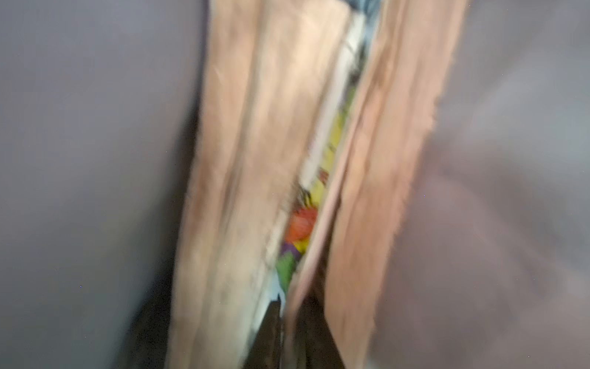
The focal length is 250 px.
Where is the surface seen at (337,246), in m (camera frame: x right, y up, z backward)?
(0.017, -0.022, -0.098)

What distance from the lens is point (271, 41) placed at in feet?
0.286

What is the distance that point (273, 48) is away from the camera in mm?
88

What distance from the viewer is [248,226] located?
0.111 m

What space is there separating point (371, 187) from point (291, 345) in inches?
2.41

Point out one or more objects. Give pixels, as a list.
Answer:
- books (260,143)

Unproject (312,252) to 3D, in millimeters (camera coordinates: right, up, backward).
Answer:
(6, -24, -95)

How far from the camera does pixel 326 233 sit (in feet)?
0.311

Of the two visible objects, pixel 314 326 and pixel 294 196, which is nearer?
pixel 314 326

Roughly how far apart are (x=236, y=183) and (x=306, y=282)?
48mm

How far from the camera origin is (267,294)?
11.1 cm

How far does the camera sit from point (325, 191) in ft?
0.316

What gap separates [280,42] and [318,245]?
0.071 m

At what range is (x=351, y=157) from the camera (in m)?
0.095

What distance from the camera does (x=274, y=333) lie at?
78mm

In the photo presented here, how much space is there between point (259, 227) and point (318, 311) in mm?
41
